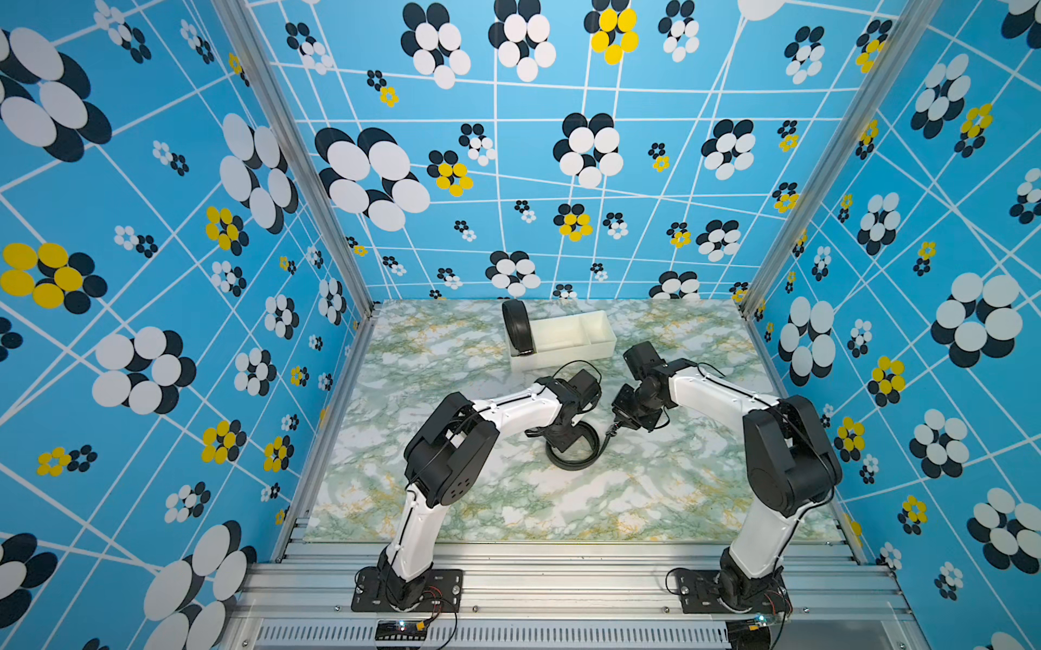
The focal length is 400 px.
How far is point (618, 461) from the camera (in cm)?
92.1
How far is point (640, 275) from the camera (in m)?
1.185
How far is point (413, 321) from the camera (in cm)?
119.8
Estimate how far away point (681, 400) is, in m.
0.676
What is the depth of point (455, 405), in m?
0.548
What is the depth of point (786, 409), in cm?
53.4
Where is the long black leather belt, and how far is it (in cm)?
(520, 337), 97.5 cm
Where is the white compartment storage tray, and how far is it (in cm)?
(577, 338), 113.5 cm
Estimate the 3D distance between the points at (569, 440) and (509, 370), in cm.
29.8
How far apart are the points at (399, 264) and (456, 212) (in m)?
0.252
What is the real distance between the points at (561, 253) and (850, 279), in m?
0.671
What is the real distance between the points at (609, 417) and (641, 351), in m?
0.259
